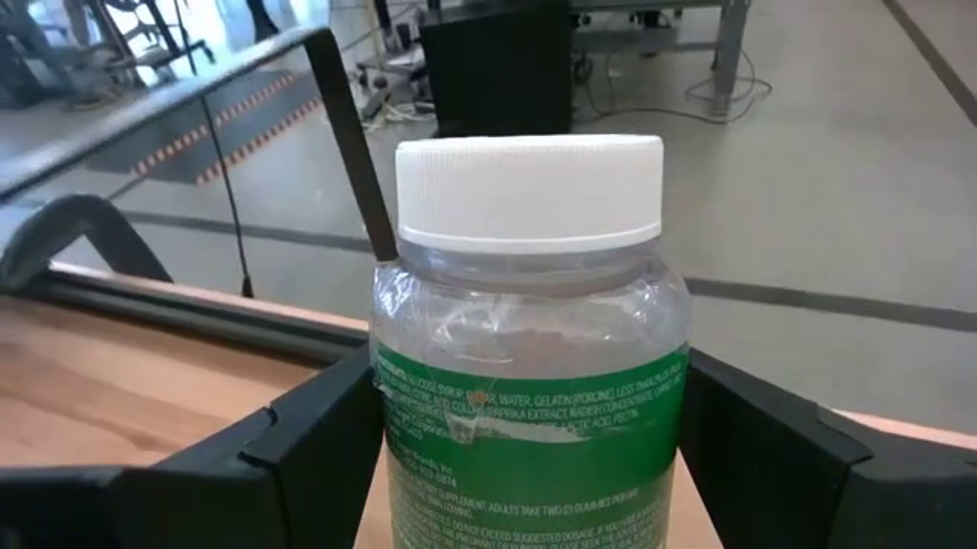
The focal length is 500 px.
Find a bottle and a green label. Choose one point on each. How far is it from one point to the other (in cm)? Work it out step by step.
Bottle: at (530, 327), depth ≈ 7.6 cm
Green label: at (530, 458), depth ≈ 7.7 cm
Difference across the image ≈ 2.1 cm
Depth difference = 7.7 - 7.6 = 0.1 cm
Distance = √(difference across the image² + depth difference²) = √(2.1² + 0.1²) = 2.1 cm
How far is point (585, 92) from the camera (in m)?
2.550
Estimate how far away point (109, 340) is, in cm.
32.4
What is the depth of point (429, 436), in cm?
8.2
